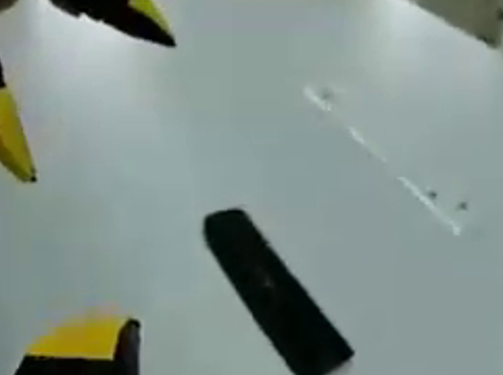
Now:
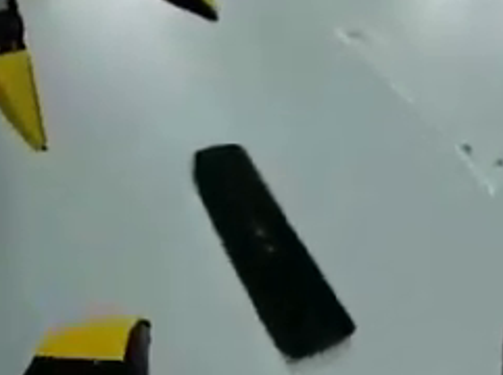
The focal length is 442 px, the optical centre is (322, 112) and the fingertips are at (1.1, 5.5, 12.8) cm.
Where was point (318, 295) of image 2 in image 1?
[320, 328]
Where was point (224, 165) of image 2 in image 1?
[230, 227]
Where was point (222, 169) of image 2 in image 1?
[229, 230]
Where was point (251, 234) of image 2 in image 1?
[261, 284]
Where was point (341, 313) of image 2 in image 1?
[339, 341]
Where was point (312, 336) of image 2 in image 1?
[318, 363]
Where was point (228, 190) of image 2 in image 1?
[236, 247]
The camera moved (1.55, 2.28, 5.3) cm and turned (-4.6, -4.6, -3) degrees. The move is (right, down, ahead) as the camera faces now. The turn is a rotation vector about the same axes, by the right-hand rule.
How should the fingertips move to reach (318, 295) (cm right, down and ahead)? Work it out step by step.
Match in image 1: (320, 328)
Lens distortion: noticeable, but triangulation still works here
Corrected for the turn = (320, 328) rotated by (4.6, 4.6, 3) degrees = (345, 286)
Shift in x = 345 - 318 = 27 px
Pixels from centre = 345 - 322 = 23 px
Depth = (focal length * move right - pixels from centre * move ahead) / shift = (442 * 1.55 - 23 * 5.3) / 27 = (685.1 - 121.9) / 27 = 563.2 / 27 = 20.9 cm
Right of the camera ≈ -0.2 cm
Down from the camera ≈ 9.2 cm
From the fingertips = (right, down, depth) - fingertips = (-0.2, 9.2, 20.9) - (1.1, 5.5, 12.8) = (-1.3, 3.7, 8.1) cm
Between the fingers? no
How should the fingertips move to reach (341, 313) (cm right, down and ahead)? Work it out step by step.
Match in image 1: (339, 341)
Lens distortion: noticeable, but triangulation still works here
Corrected for the turn = (339, 341) rotated by (4.6, 4.6, 3) degrees = (363, 300)
Shift in x = 363 - 341 = 22 px
Pixels from centre = 363 - 322 = 41 px
Depth = (focal length * move right - pixels from centre * move ahead) / shift = (442 * 1.55 - 41 * 5.3) / 22 = (685.1 - 217.3) / 22 = 467.8 / 22 = 21.3 cm
Right of the camera ≈ 1.0 cm
Down from the camera ≈ 10.5 cm
From the fingertips = (right, down, depth) - fingertips = (1.0, 10.5, 21.3) - (1.1, 5.5, 12.8) = (-0.1, 5.0, 8.5) cm
Between the fingers? no
